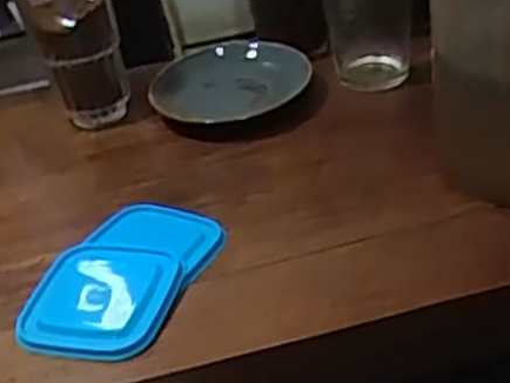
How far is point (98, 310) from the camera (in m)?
0.54
